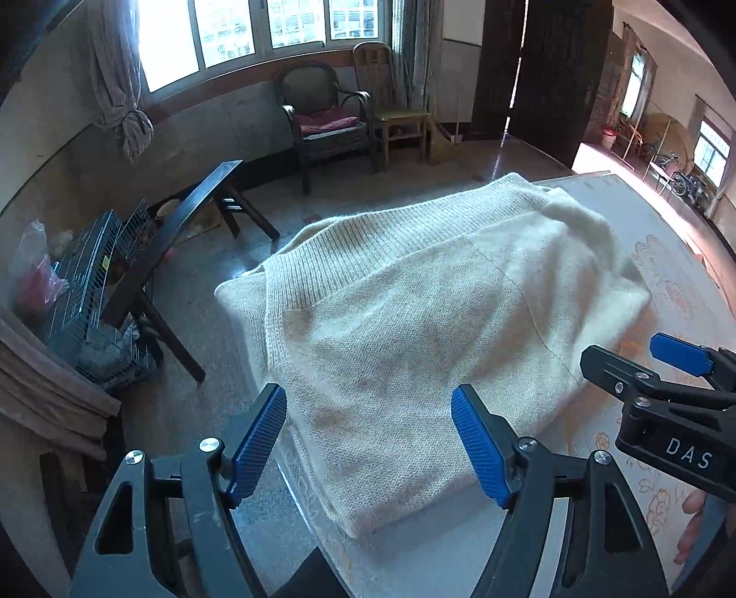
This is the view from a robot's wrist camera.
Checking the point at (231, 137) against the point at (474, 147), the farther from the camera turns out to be the point at (474, 147).
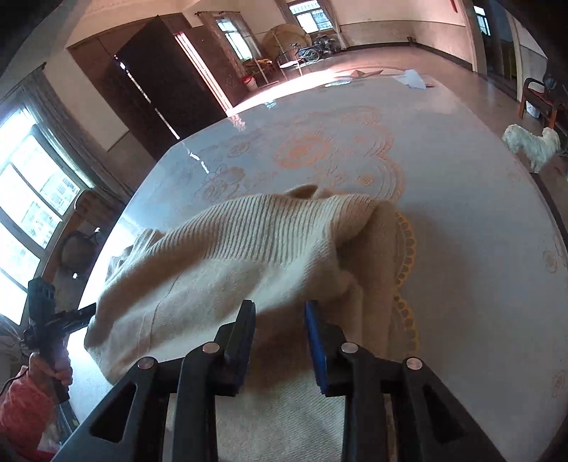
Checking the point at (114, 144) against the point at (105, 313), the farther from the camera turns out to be the point at (114, 144).
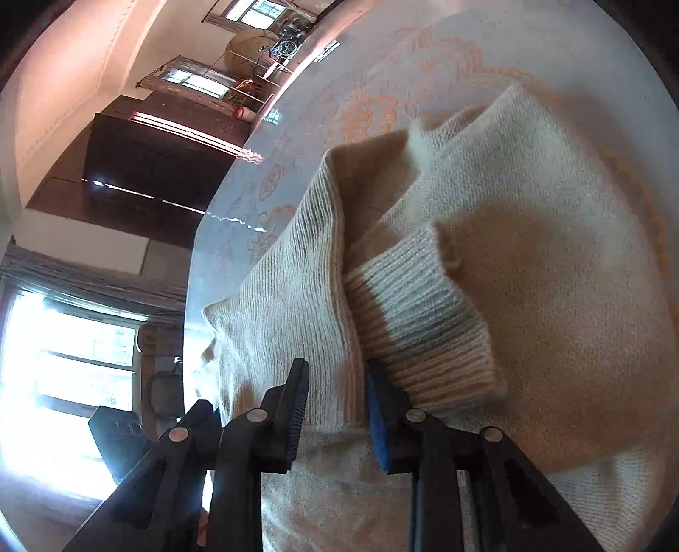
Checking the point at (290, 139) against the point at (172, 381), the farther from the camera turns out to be the point at (172, 381).
